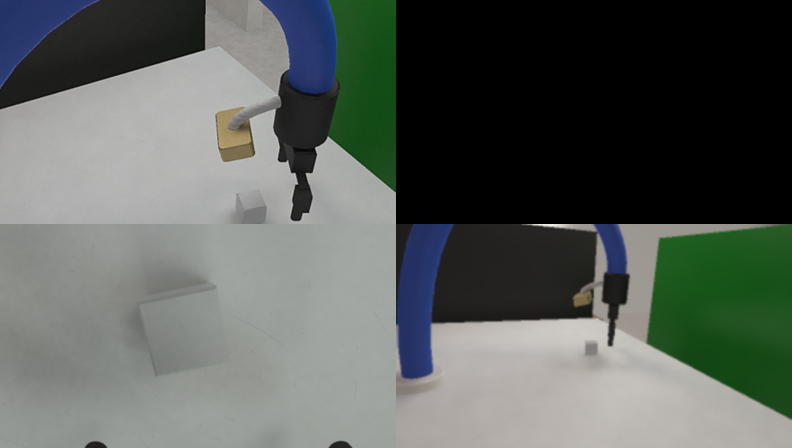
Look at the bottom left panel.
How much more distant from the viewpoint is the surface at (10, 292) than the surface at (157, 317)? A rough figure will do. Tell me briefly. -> Around 3 centimeters deeper.
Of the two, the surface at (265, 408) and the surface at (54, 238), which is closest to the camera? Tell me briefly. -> the surface at (54, 238)
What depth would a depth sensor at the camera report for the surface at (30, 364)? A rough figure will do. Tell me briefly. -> 14 centimeters from the camera.
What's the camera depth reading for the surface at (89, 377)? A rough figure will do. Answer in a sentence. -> That's 14 centimeters.
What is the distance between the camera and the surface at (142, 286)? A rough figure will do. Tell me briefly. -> Approximately 13 centimeters.
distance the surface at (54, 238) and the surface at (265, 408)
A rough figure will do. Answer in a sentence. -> It's about 15 centimeters.
